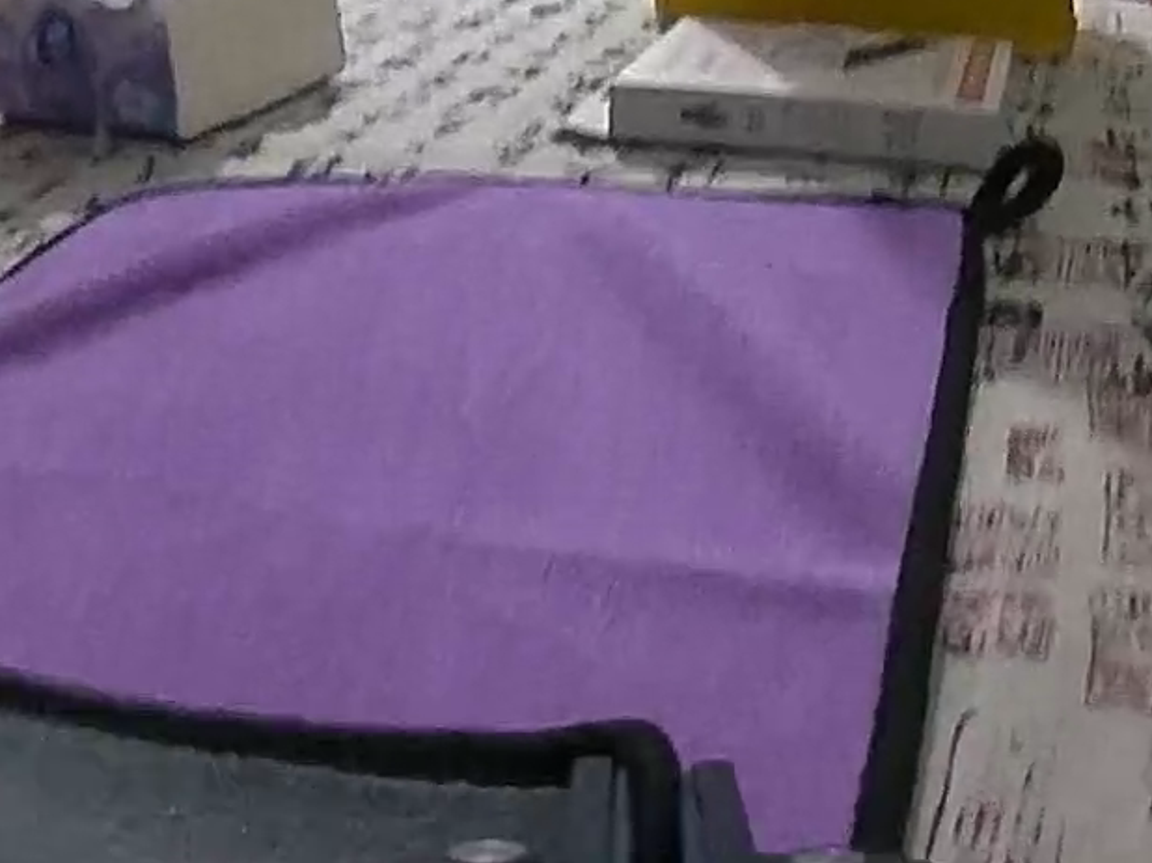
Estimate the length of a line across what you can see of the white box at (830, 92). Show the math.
True span ≈ 13.1 cm
Edge pixels: (617, 75), (1005, 106)
Apparent span = sqrt((1005 - 617)^2 + (106 - 75)^2) = 389 px
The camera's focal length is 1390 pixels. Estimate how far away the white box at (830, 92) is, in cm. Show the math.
Distance = focal length * true span / apparent span = 1390 * 13.1 / 389 = 46.8 cm
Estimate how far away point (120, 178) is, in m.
0.474
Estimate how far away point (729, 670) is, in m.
0.227
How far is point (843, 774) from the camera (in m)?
0.206
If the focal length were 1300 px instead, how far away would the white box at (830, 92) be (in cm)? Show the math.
Distance = focal length * true span / apparent span = 1300 * 13.1 / 389 = 43.8 cm
